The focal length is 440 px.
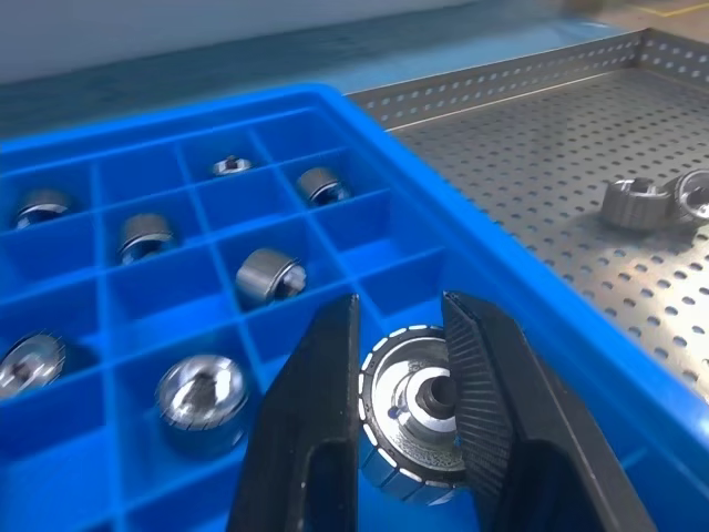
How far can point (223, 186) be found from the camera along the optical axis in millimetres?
252

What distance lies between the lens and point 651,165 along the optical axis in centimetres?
33.7

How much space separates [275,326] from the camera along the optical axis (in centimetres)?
18.4

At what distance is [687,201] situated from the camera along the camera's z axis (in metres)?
0.255

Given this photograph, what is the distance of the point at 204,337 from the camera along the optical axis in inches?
6.79

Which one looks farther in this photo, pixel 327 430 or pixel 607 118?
pixel 607 118

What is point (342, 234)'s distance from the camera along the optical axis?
0.242 m

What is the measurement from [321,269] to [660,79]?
0.489 metres

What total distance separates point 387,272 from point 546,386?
12.9cm

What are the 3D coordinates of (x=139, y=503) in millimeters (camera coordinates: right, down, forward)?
(-64, 69, 128)

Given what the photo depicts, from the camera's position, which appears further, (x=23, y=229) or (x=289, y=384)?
(x=23, y=229)

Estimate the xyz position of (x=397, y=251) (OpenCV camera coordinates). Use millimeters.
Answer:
(24, -12, 248)

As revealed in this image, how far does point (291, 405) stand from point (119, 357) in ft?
0.444

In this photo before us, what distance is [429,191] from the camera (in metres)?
0.210

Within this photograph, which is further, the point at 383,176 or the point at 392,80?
the point at 392,80

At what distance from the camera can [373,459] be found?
0.091 m

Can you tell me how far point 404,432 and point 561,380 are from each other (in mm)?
36

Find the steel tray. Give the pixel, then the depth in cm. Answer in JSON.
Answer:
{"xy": [554, 155], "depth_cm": 35.0}
